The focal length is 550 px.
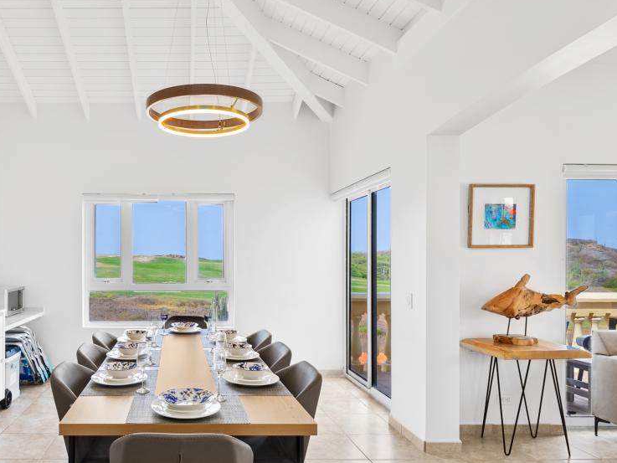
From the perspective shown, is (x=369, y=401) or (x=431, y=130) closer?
(x=431, y=130)

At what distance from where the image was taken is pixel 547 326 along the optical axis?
481cm

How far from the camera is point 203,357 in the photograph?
3.13 m

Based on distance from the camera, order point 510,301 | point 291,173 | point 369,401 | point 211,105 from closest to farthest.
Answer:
point 211,105
point 510,301
point 369,401
point 291,173

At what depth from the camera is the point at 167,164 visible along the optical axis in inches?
238

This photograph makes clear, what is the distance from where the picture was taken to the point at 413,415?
4.28 m

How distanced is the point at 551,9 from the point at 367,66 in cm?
252

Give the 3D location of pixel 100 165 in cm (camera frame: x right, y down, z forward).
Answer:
(-238, -75, 587)

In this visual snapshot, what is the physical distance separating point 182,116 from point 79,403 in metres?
2.23

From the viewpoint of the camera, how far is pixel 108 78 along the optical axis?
553cm

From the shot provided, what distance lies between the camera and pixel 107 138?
590cm

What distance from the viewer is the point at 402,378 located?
4529mm

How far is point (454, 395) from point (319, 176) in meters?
3.10

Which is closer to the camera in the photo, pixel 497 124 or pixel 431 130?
pixel 431 130

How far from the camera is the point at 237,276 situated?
6.22 metres

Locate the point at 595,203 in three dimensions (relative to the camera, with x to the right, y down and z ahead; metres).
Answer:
(2.17, -0.20, 5.09)

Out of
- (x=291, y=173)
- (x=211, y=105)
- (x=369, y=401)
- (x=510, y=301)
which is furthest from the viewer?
(x=291, y=173)

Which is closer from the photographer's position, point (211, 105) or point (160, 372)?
point (160, 372)

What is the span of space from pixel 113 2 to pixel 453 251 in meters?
3.46

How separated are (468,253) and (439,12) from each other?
1.82 metres

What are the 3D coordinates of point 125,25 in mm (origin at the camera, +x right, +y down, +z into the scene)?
(-1684, -1867, 4790)

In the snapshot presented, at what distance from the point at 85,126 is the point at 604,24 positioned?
490 cm

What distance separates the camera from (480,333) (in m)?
4.66
